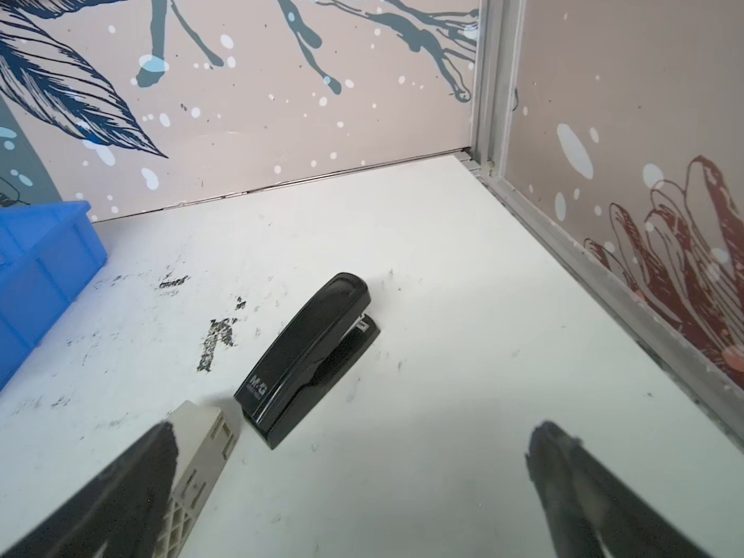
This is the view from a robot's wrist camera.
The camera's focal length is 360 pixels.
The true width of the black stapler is 4.9cm.
